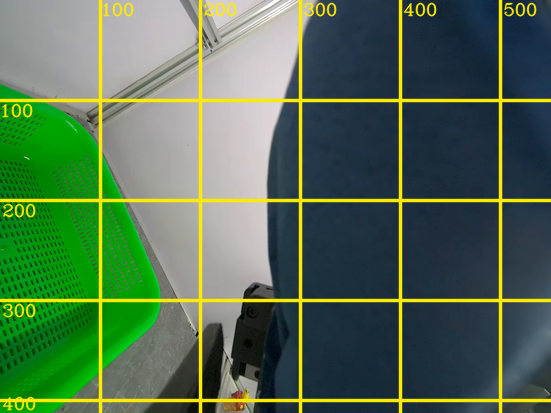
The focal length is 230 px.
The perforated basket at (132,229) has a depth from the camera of 16.2 inches.
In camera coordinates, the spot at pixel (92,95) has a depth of 23.2 inches.
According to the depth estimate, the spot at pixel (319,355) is 2.1 inches from the camera.
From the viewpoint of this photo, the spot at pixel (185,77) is 25.3 inches away.
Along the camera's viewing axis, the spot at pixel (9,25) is 14.0 inches out.
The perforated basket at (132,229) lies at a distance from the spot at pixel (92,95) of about 16.6 inches.
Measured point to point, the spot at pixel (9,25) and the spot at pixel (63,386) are 20.1 inches apart.
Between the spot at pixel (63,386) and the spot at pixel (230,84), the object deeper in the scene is the spot at pixel (230,84).
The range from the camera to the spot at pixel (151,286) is 16.0 inches.
